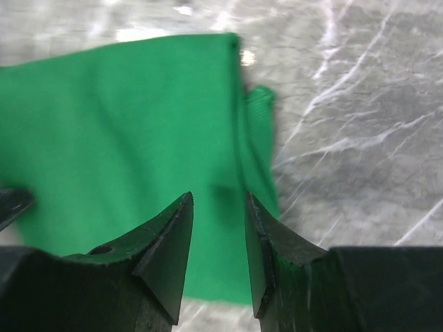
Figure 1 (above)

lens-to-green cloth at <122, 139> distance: 184 millimetres.
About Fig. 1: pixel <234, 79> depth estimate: 167 millimetres.
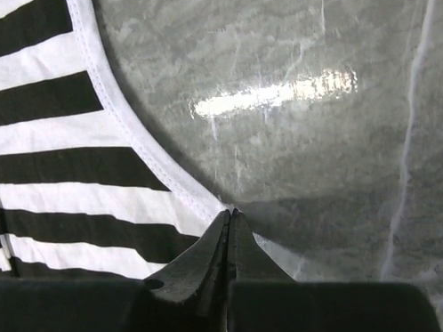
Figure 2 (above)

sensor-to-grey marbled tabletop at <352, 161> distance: 121 millimetres.
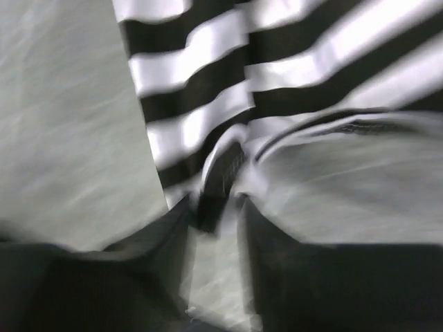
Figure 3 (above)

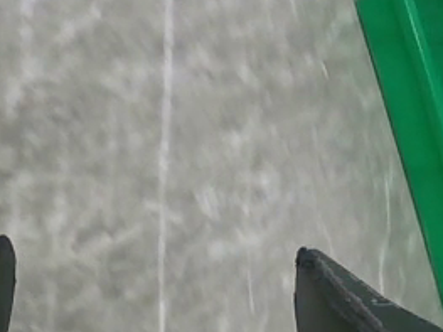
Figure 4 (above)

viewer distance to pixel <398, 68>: 581 millimetres.
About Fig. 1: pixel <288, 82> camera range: 177 millimetres.
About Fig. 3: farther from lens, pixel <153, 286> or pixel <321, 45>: Pixel <321, 45>.
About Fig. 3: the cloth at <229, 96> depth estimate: 175 millimetres.
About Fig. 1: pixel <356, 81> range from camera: 169 millimetres.
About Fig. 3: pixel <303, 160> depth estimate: 192 millimetres.
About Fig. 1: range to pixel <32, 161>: 197 millimetres.
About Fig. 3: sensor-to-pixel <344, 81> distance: 163 millimetres.
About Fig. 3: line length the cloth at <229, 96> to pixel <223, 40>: 34 millimetres.
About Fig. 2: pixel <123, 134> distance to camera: 171 millimetres.
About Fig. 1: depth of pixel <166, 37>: 175 millimetres.
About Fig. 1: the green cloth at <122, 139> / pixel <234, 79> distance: 83 millimetres.
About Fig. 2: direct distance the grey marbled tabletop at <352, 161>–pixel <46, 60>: 160 millimetres.
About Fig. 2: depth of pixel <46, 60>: 187 millimetres.
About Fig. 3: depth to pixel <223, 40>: 166 millimetres.
